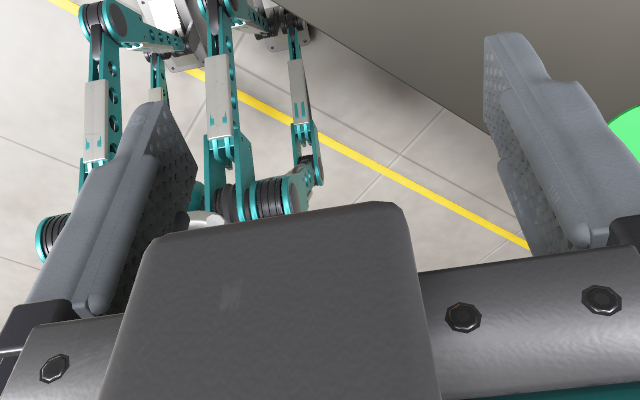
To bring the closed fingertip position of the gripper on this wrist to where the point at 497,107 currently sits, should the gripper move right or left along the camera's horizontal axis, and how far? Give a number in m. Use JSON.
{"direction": "right", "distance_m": 0.047}

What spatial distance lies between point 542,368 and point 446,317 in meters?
0.013

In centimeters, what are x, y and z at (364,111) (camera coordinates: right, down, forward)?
(13.2, -26.2, 148.1)

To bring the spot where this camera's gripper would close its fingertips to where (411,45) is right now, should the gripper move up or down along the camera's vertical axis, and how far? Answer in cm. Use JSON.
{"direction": "up", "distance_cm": 10.2}

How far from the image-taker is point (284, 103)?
1459mm

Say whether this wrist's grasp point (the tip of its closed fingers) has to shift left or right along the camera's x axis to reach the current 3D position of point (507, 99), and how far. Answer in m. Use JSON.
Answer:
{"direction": "right", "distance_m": 0.042}

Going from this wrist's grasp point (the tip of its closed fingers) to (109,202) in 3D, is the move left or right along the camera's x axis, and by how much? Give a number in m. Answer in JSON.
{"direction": "left", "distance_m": 0.052}

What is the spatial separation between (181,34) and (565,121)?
1284 mm

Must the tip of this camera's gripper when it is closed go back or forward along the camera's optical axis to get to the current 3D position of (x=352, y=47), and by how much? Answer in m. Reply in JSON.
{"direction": "forward", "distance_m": 0.269}

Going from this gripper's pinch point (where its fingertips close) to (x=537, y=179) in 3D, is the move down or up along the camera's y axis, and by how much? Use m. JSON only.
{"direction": "down", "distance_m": 0.024}

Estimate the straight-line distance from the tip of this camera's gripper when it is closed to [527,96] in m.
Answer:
0.061

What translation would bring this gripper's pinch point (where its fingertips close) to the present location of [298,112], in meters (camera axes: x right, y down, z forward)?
(-0.049, -0.163, 0.943)

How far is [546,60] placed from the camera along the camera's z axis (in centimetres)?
43.5

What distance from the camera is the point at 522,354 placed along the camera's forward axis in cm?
6.3

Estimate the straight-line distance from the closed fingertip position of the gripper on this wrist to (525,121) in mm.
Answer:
63

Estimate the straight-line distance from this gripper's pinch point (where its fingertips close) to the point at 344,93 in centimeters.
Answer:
131.4

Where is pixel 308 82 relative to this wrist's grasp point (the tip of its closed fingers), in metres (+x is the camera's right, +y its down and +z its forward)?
(-0.035, -0.303, 1.257)

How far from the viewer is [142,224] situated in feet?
0.415

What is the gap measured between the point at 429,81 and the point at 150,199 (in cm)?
36.2

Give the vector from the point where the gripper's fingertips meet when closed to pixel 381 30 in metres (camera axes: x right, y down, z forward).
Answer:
(0.049, -0.112, 0.259)
